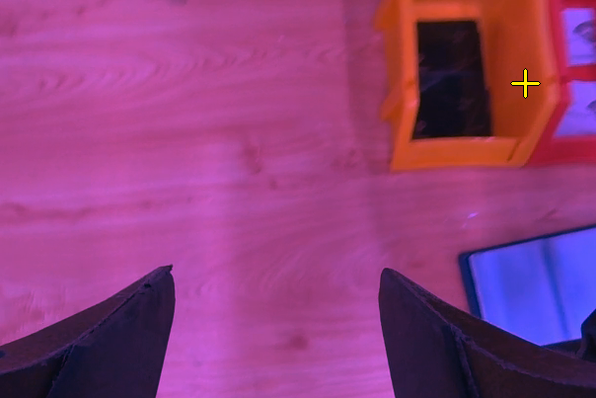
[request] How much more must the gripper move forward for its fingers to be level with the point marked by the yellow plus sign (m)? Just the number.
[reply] 0.230
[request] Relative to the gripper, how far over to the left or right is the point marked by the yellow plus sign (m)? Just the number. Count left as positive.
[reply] -0.203
